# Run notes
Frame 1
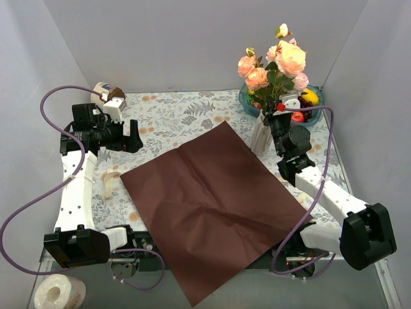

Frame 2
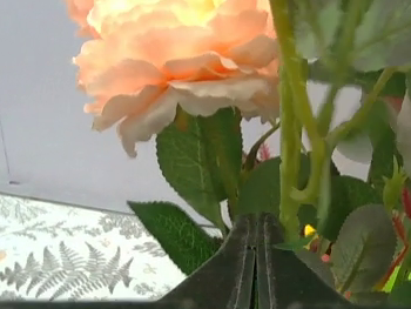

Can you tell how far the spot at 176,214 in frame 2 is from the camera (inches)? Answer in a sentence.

The spot at 176,214 in frame 2 is at a depth of 7.3 inches.

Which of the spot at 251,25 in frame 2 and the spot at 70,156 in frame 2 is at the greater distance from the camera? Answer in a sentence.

Checking the spot at 251,25 in frame 2 against the spot at 70,156 in frame 2, the farther from the camera turns out to be the spot at 70,156 in frame 2.

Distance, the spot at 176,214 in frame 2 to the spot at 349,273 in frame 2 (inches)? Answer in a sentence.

Measured in 3D, the distance from the spot at 176,214 in frame 2 to the spot at 349,273 in frame 2 is 2.8 inches.

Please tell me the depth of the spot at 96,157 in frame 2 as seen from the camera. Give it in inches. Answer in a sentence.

The distance between the camera and the spot at 96,157 in frame 2 comes out to 25.7 inches.

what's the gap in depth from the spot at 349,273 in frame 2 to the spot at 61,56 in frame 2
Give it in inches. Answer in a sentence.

The extra depth of the spot at 61,56 in frame 2 over the spot at 349,273 in frame 2 is 16.5 inches.

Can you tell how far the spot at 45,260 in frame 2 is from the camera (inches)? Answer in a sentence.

Measured from the camera, the spot at 45,260 in frame 2 is 23.0 inches away.

